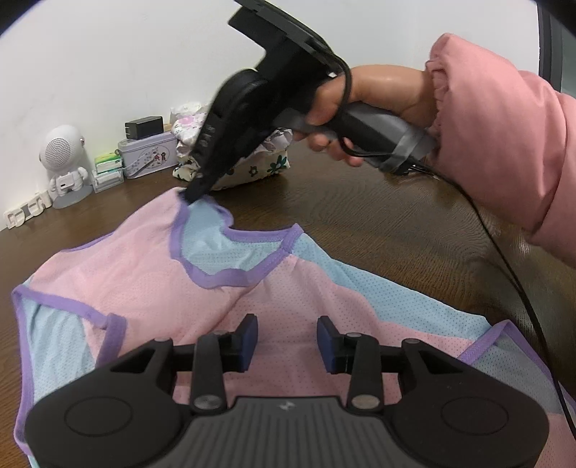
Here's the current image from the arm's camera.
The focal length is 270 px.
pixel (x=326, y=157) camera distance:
48.8 cm
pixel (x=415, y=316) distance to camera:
18.2 cm
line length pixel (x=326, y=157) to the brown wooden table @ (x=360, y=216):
23.2 cm
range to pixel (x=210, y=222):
26.9 cm
